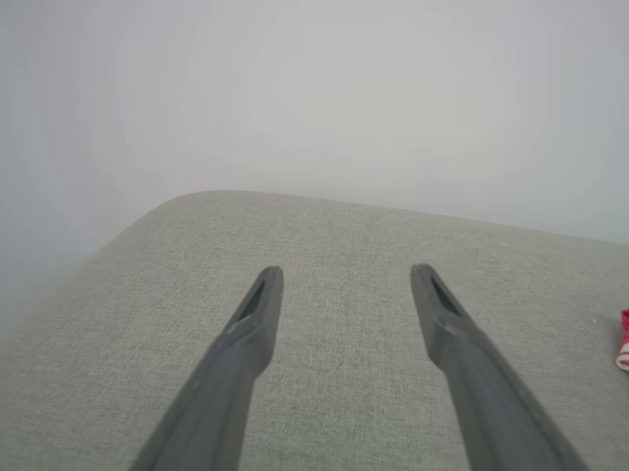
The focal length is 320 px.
[request] Farther one, pixel (86, 334) or pixel (331, 448)? Answer in JSON.
[reply] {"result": "pixel (86, 334)"}
[request] Farther one, pixel (460, 61) or pixel (623, 234)? Answer in JSON.
[reply] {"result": "pixel (623, 234)"}
[request] Farther one, pixel (445, 168) or pixel (582, 383)? Answer in JSON.
[reply] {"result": "pixel (445, 168)"}
